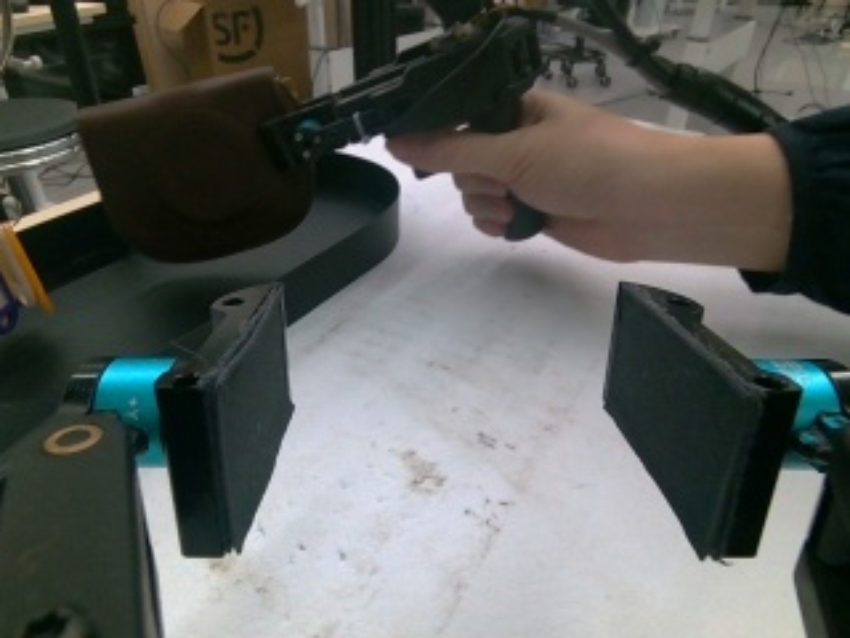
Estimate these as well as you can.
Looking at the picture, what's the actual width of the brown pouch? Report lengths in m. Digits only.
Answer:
0.084
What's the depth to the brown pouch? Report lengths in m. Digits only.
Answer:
0.286
